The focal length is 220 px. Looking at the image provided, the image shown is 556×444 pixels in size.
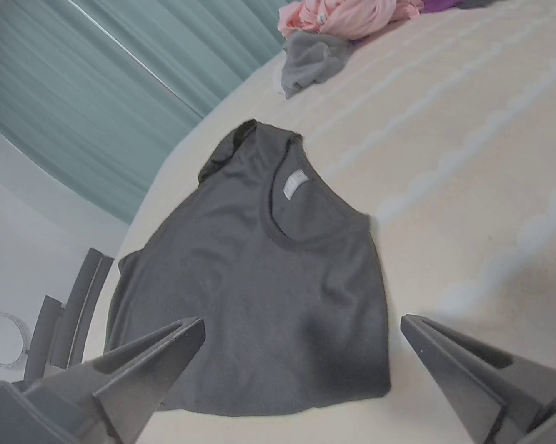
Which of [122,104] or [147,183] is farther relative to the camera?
[147,183]

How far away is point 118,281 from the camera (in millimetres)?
469

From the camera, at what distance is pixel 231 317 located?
180 millimetres

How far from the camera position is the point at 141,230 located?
69.0 cm

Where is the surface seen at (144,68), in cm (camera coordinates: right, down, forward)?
(-96.9, -107.1, 118.7)

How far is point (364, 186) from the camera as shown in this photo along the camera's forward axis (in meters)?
0.165

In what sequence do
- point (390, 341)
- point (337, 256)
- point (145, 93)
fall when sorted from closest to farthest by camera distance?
point (390, 341), point (337, 256), point (145, 93)

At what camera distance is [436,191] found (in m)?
0.120

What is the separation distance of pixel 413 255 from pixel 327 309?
6.2cm

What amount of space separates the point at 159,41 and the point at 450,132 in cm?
175.5

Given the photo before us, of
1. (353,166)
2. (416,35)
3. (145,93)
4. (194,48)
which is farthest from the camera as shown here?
(145,93)

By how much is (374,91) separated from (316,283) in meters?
0.235

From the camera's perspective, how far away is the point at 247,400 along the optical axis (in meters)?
0.126

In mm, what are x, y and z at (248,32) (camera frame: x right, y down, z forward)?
(-221, -1227, 1113)

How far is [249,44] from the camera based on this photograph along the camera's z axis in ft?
3.834

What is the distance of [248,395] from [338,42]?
1.709 ft

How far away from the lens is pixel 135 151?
166.6 centimetres

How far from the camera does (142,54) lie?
3.656ft

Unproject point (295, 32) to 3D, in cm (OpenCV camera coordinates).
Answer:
(2.6, -36.9, 33.1)

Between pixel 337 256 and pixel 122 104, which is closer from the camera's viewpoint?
pixel 337 256

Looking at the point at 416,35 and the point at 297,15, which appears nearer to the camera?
the point at 416,35

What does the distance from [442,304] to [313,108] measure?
0.301m

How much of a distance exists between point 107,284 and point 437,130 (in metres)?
1.043
